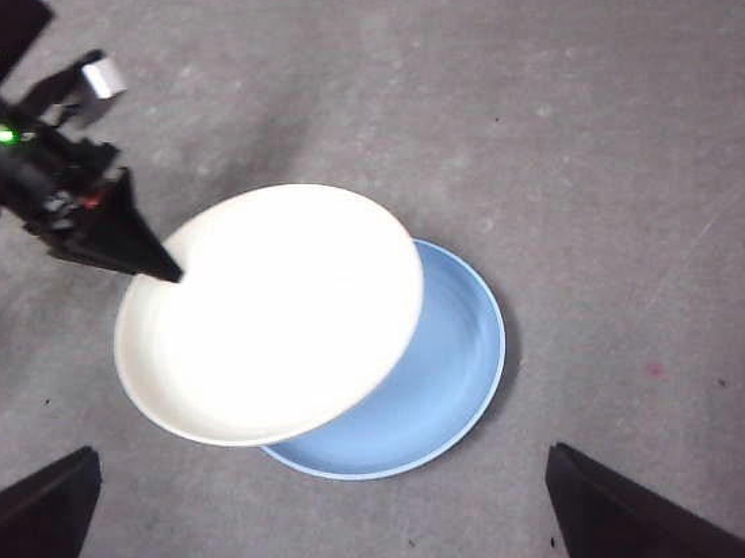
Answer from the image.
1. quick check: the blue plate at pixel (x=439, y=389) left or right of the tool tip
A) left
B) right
B
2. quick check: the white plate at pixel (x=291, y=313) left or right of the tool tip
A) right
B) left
B
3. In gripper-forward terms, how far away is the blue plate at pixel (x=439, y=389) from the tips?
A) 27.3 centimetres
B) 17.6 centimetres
A
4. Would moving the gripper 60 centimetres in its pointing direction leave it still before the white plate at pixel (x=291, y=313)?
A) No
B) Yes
A
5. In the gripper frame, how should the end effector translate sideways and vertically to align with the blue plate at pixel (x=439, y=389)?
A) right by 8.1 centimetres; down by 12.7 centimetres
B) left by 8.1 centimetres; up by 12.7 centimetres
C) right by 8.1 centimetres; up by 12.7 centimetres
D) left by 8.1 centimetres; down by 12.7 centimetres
A
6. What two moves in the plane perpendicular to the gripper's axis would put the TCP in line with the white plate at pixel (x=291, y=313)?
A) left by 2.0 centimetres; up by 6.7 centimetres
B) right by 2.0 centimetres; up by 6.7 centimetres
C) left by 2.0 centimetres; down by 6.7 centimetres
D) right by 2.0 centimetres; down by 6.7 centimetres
C
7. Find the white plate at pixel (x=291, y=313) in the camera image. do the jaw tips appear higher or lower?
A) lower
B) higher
A
